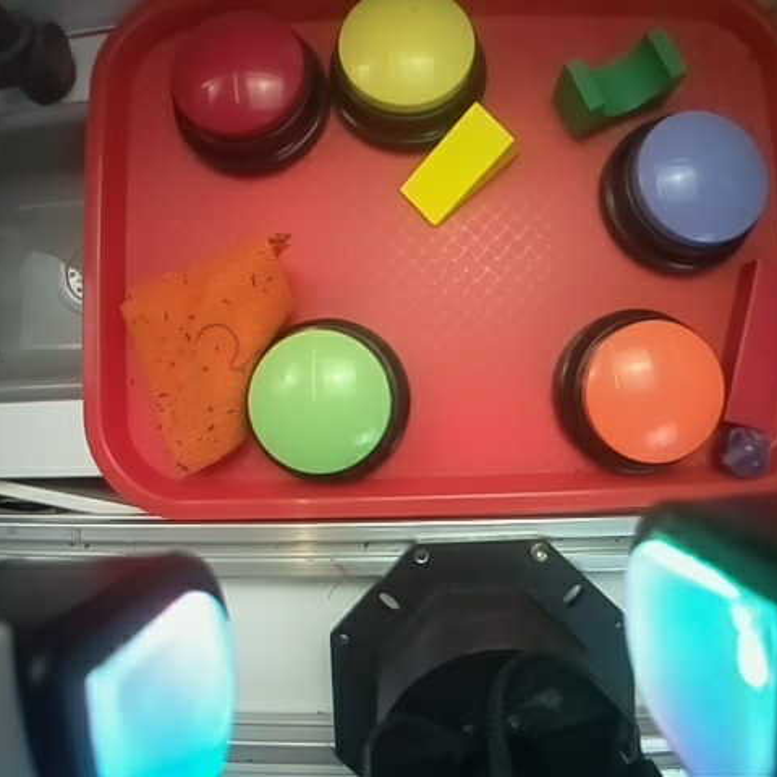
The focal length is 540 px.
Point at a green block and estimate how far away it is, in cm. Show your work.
Location: (591, 97)
Endpoints: (557, 106), (679, 54)
Span in the image = √((679 − 557)² + (106 − 54)²) = 133 px
Actual span ≈ 6.8 cm
Depth = focal length × actual span ÷ span in the image = 540 × 6.8 ÷ 133 = 27.6 cm
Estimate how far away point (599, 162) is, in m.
0.30
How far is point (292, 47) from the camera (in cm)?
26.6
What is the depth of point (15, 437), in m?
0.31
